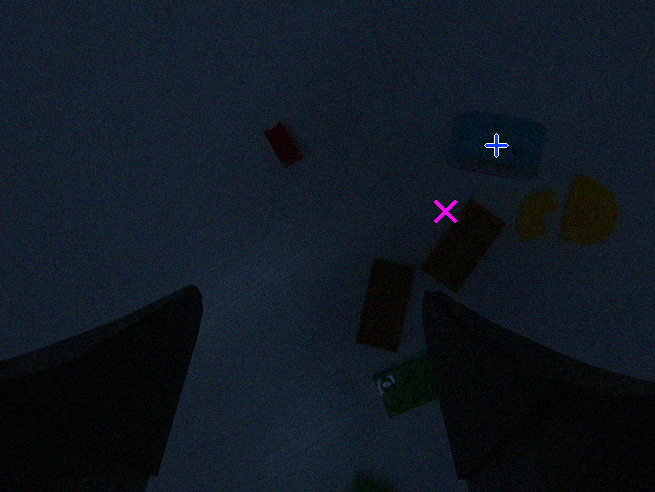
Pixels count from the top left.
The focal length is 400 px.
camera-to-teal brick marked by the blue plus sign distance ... 10 in
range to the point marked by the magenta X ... 12 in
